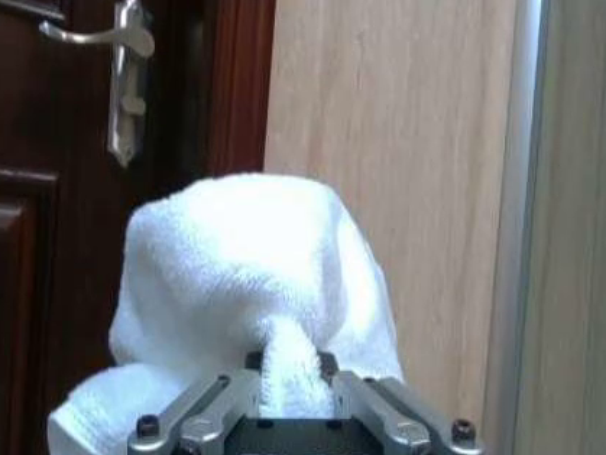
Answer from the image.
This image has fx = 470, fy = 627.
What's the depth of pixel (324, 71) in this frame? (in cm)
Approx. 58.2 centimeters.
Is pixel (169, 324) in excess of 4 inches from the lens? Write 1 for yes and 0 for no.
1
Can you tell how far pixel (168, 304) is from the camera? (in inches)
Approx. 8.1 inches.
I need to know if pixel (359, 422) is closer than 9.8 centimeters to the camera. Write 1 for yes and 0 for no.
0
